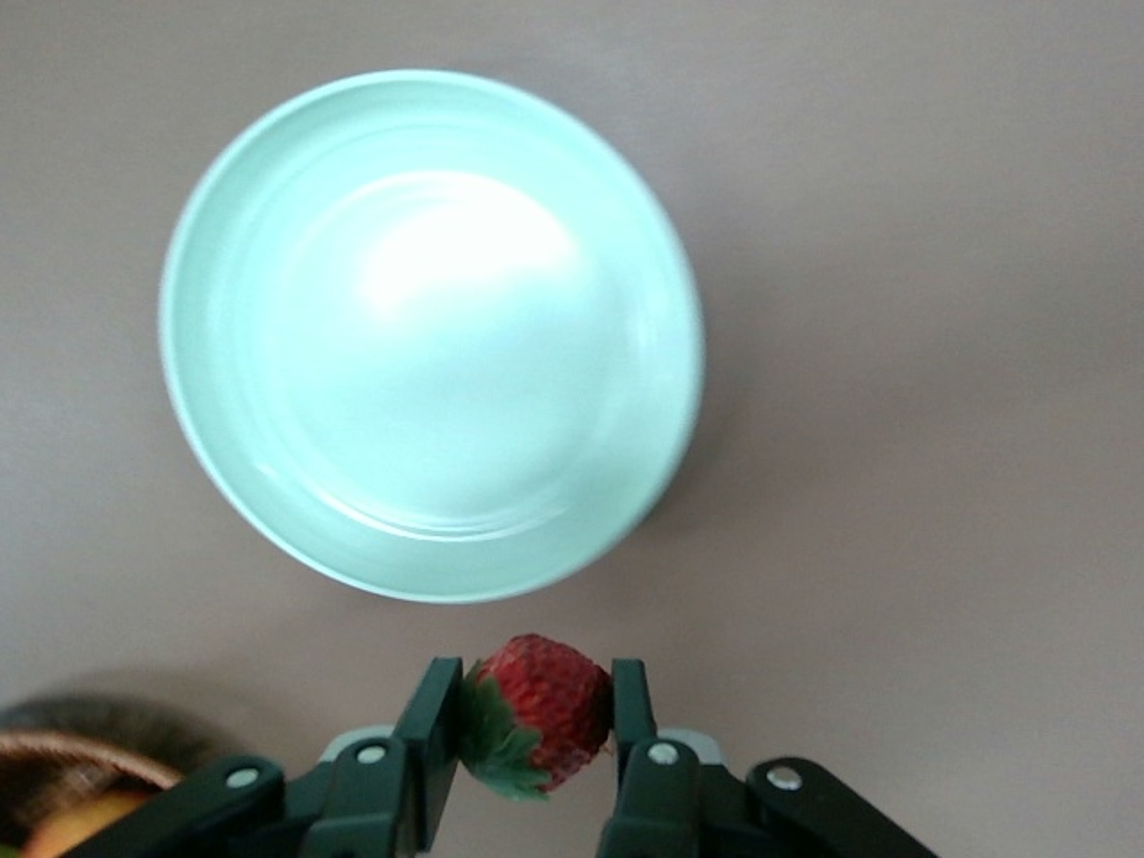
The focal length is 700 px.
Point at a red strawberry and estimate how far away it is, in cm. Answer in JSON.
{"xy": [538, 698], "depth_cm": 13.5}
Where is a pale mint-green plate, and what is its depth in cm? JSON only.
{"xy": [431, 329], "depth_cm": 27.4}
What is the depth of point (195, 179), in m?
0.27
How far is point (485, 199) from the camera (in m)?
0.26
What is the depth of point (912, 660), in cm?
31.6
